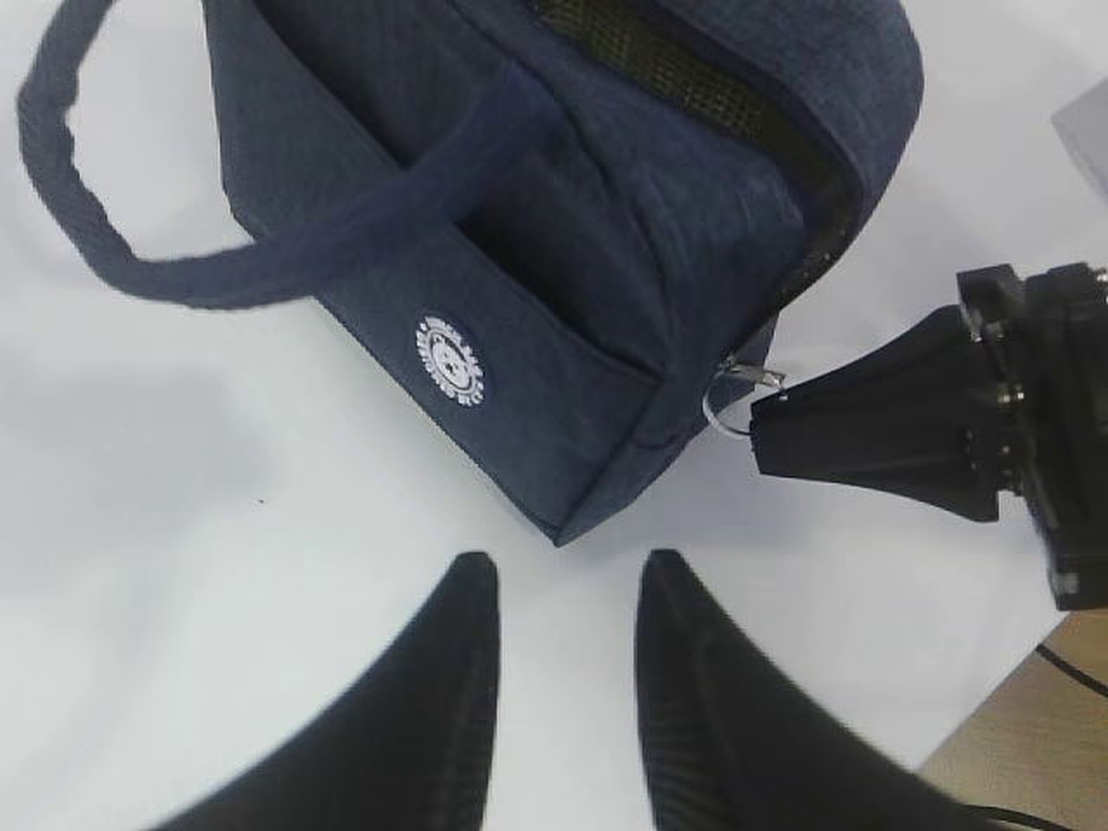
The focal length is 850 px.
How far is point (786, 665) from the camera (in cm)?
33.6
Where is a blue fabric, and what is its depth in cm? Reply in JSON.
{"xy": [594, 267], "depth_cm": 20.8}
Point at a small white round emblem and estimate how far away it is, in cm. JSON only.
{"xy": [452, 362], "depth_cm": 29.6}
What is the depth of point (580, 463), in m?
0.281
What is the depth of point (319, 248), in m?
0.179
